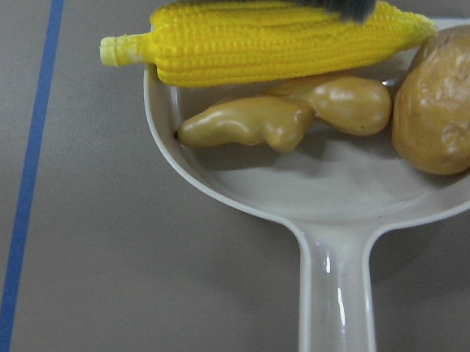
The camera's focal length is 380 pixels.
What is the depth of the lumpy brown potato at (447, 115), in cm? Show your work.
True span ~ 8.5 cm
Opposite edges: (447, 29), (447, 175)
Span in the image = 175 - 29 = 146 px
Distance = focal length * true span / span in the image = 380 * 8.5 / 146 = 22.1 cm
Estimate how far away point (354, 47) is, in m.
0.23
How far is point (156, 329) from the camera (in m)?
0.23
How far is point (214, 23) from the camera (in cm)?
21.4
